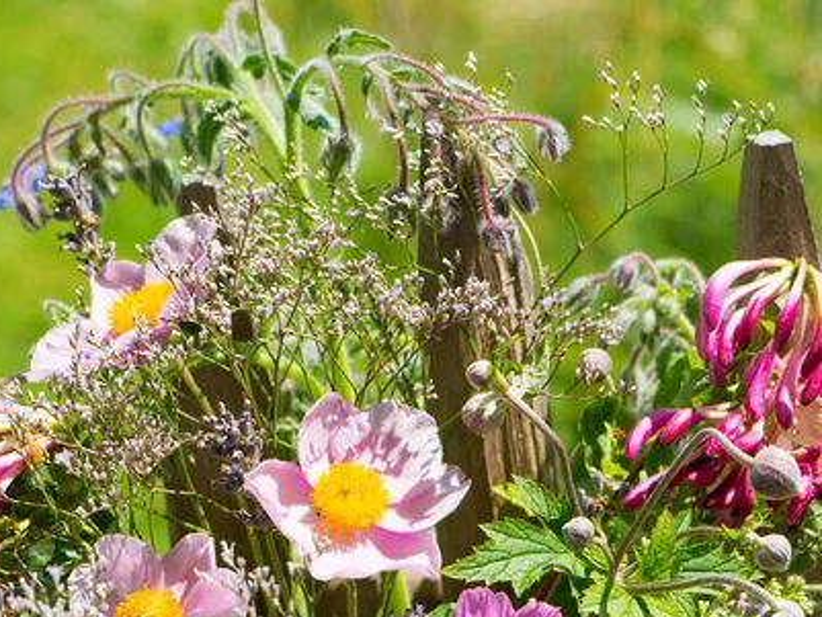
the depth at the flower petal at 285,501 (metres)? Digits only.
0.644
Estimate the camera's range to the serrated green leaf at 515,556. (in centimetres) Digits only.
63.8
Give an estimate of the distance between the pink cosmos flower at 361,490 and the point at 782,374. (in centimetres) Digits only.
12.2
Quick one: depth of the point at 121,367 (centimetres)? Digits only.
65.9
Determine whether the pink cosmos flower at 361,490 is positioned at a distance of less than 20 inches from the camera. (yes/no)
No.
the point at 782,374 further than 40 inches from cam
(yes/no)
No.
